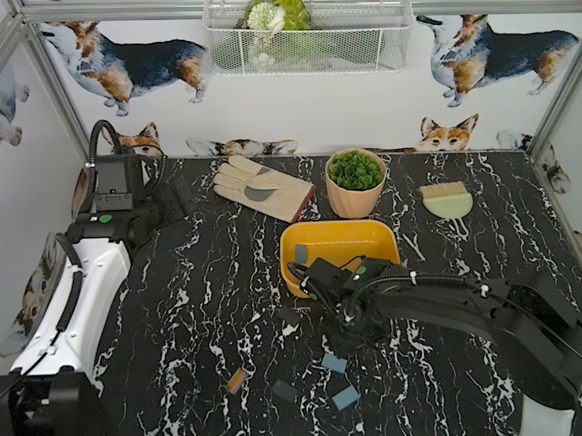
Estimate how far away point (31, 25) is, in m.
0.947
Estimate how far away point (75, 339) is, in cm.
45.8
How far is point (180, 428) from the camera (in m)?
0.821
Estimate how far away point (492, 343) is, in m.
0.493
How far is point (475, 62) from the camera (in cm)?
108.5
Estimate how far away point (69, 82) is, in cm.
108.6
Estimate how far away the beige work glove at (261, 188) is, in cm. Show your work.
Physical size ≈ 24.4 cm
Endpoints: (218, 170), (304, 205)
Size in the image = √((304 − 218)² + (205 − 170)²) = 93 px
Focal length ≈ 470 px
Depth = focal length × physical size ÷ size in the image = 470 × 24.4 ÷ 93 = 123.3 cm
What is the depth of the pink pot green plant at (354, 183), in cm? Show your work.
Physical size ≈ 12.8 cm
Endpoints: (326, 183), (383, 183)
Size in the image = 383 − 326 = 57 px
Depth = focal length × physical size ÷ size in the image = 470 × 12.8 ÷ 57 = 105.5 cm
